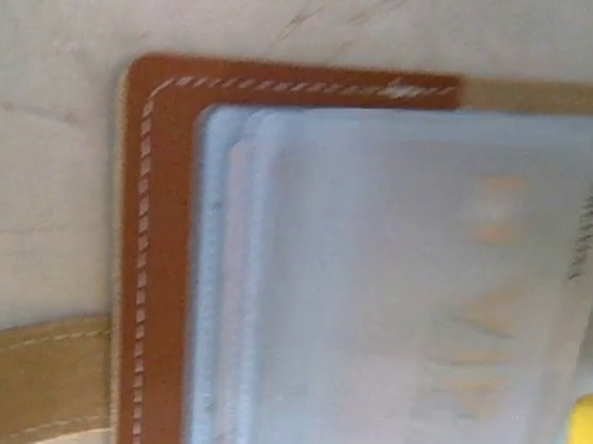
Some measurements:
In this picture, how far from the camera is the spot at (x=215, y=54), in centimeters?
10.7 centimeters
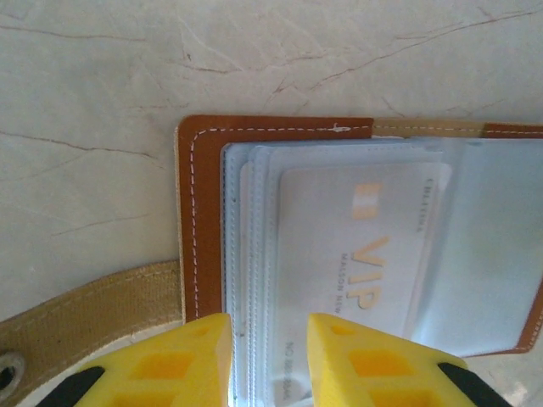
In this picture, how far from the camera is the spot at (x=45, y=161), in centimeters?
7.8 centimeters
